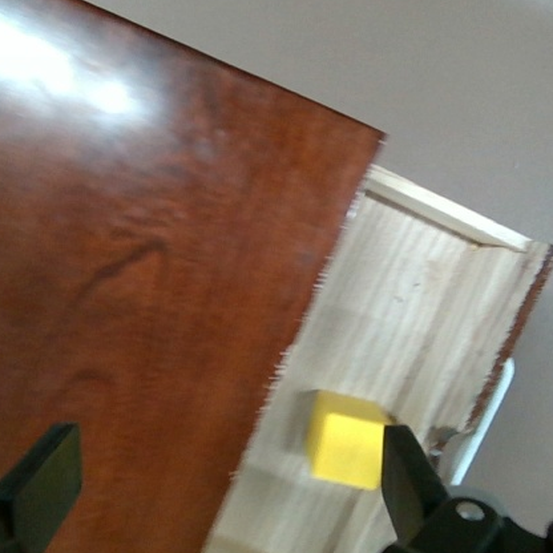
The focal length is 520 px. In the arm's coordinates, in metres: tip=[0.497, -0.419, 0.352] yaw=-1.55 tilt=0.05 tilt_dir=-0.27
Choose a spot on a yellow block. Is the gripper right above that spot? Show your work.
Yellow block: pixel (346, 427)
Spot straight below the gripper: (243, 350)
Offset right in the image ≈ 0.069 m
Offset up in the image ≈ -0.063 m
Image right, in the arm's axes = (cos(yaw), sin(yaw)) = (cos(-1.55), sin(-1.55)) = (0.021, -1.000)
Image up, in the arm's axes = (-sin(yaw), cos(yaw)) = (1.000, 0.021)
Move = offset right × image right + offset up × image up = 0.069 × (0.021, -1.000) + (-0.063) × (1.000, 0.021) = (-0.062, -0.070) m
Target = tip + move = (0.497, -0.419) + (-0.062, -0.070) = (0.435, -0.489) m
Distance to move = √((-0.062)² + (-0.070)²) = 0.094 m
Lined up (within 0.02 m)? 0.094 ≥ 0.02, so no
